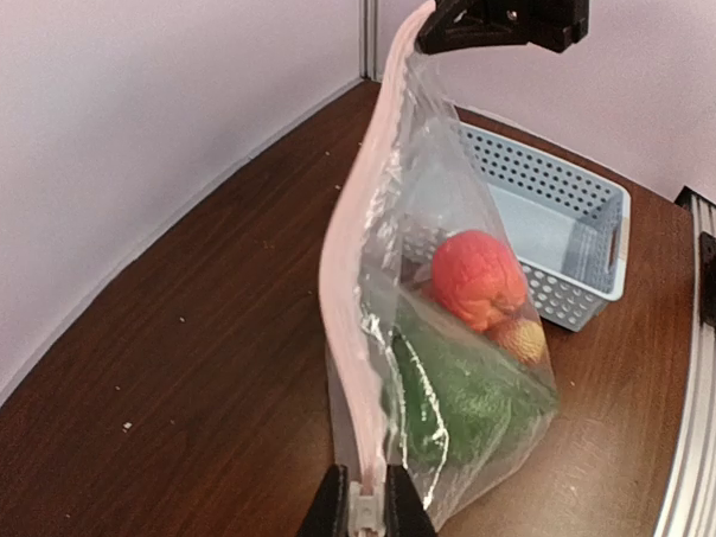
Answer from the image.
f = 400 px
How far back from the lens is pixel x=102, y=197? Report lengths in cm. 43.5 cm
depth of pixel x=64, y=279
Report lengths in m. 0.425 m
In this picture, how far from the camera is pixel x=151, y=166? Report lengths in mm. 483 mm
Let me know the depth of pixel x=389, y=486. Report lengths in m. 0.079 m
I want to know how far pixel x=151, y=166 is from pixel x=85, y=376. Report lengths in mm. 285 mm
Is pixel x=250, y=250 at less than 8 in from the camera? No
